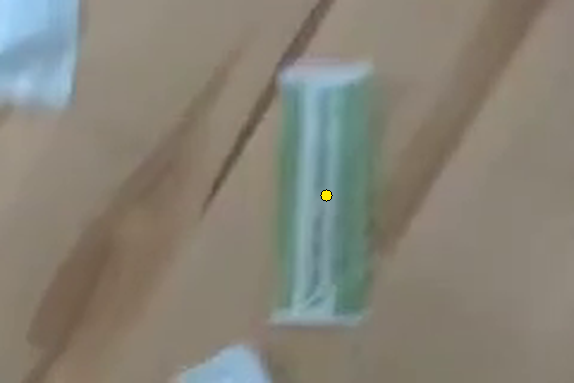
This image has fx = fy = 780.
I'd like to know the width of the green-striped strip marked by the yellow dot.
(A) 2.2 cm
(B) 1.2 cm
A
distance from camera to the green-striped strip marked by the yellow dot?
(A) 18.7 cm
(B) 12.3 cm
A
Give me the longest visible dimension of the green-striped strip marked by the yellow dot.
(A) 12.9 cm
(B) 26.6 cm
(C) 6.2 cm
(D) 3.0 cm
C
